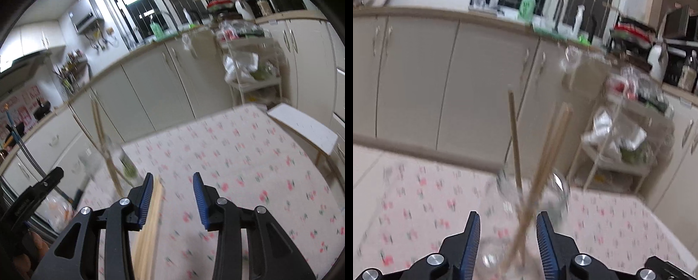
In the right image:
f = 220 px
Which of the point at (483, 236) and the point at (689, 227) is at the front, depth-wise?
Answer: the point at (483, 236)
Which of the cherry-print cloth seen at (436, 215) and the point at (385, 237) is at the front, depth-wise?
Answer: the point at (385, 237)
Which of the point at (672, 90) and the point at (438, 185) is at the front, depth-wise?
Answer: the point at (438, 185)
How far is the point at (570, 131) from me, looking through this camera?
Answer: ~110.9 cm
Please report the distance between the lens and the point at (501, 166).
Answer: ~119.7 cm
